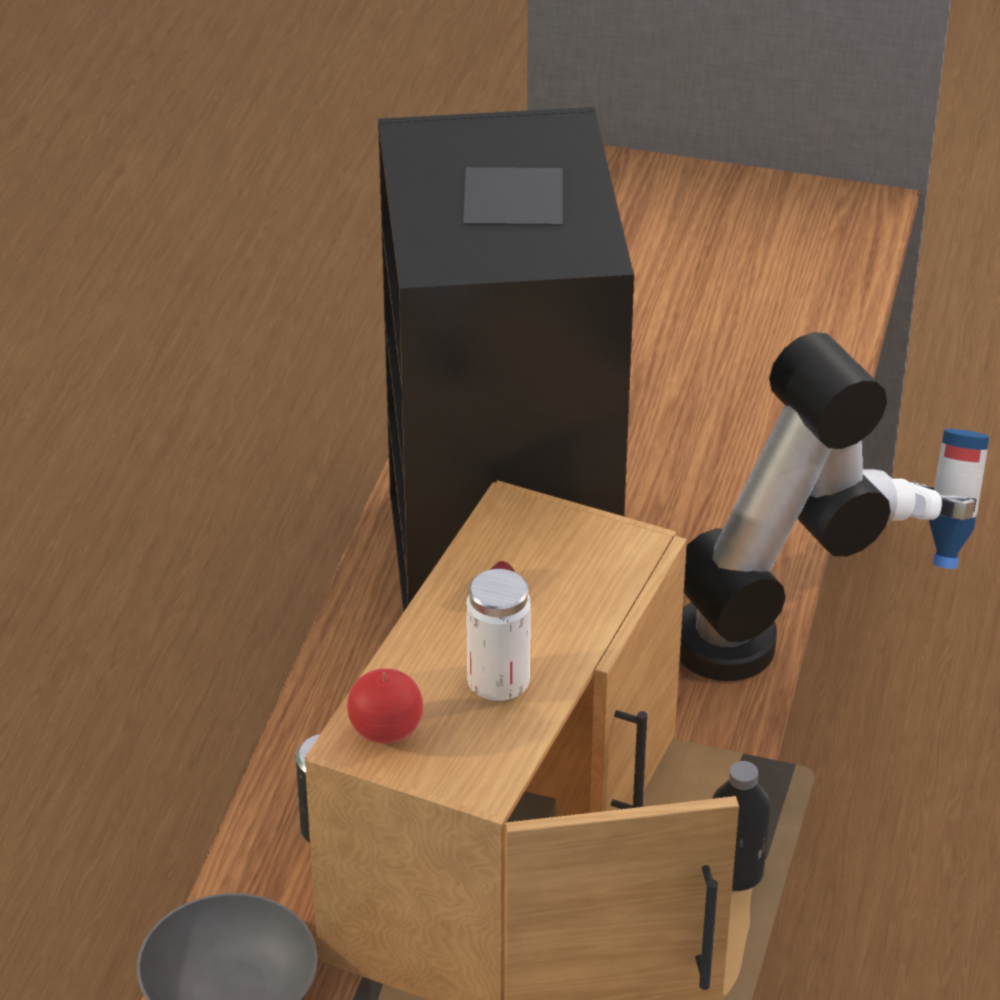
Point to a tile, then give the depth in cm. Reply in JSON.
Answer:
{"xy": [513, 196], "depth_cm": 303.2}

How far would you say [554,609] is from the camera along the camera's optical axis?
9.555 feet

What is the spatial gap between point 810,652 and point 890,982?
2.110 feet

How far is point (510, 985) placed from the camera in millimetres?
2822

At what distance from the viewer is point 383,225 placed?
3235 millimetres

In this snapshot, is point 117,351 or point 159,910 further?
point 117,351

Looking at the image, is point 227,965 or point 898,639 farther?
point 898,639

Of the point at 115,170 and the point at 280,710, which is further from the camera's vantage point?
the point at 115,170

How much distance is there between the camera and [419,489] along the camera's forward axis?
3088mm

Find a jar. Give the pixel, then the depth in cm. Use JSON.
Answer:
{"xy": [498, 635], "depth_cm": 274.2}

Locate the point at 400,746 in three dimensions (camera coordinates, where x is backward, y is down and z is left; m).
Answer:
(-2.760, 0.246, 0.099)

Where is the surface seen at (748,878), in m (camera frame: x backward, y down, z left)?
(-3.008, 0.411, -0.270)

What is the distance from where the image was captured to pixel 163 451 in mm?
4574

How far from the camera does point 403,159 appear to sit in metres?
3.091

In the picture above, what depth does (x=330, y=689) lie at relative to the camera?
3.256 m

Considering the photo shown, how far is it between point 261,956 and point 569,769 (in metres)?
0.429

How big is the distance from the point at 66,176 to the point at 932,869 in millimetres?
2231

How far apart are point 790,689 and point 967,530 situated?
0.991 ft

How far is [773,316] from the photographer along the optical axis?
3812 millimetres
